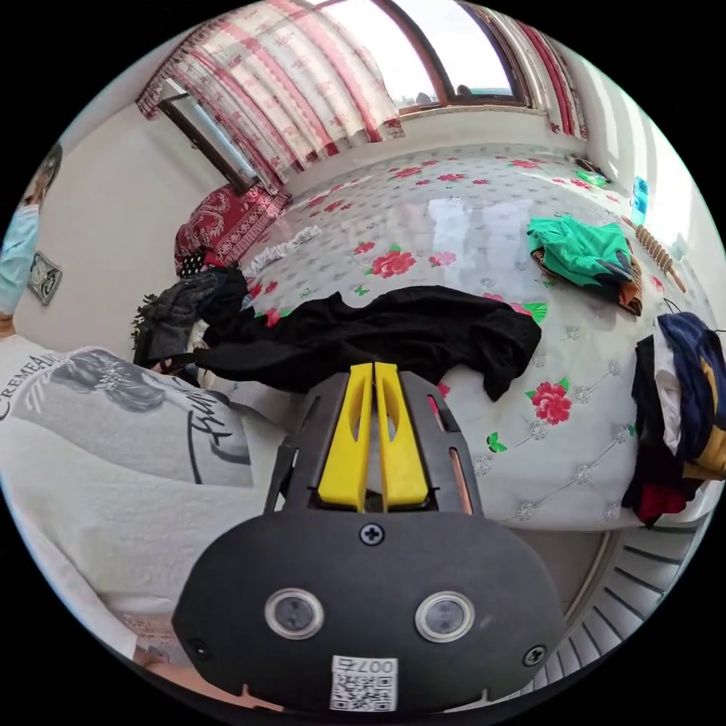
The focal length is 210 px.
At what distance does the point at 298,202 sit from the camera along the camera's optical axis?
153.2 cm

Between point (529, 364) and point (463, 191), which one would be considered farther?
point (463, 191)

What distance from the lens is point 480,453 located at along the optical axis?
303 millimetres

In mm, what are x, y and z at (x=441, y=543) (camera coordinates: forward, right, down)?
(40, 19, 43)

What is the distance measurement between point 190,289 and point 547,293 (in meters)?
1.262

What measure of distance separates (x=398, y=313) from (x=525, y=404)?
1.078ft

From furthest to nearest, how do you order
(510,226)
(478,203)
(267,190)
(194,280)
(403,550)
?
(267,190), (194,280), (478,203), (510,226), (403,550)

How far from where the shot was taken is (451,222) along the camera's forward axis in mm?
592

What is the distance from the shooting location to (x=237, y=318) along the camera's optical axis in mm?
787

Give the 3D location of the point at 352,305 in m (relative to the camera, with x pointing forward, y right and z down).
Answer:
(0.582, -0.033, -0.182)

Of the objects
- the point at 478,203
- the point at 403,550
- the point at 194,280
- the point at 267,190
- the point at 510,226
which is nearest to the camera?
the point at 403,550

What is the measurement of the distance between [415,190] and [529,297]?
838 mm

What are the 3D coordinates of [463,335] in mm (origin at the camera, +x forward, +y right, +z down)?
(405, 204, -72)

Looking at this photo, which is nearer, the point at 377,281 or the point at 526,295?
the point at 526,295

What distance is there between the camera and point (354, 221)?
2.803ft

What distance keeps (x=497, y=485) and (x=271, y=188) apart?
246.1cm

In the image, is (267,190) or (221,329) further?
(267,190)

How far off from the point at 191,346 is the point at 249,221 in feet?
4.607

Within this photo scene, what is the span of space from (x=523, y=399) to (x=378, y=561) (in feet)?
1.271

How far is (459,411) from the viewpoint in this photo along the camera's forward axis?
35.1cm

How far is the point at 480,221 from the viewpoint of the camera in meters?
0.541

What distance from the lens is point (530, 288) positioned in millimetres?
383

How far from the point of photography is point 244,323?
79.2 centimetres
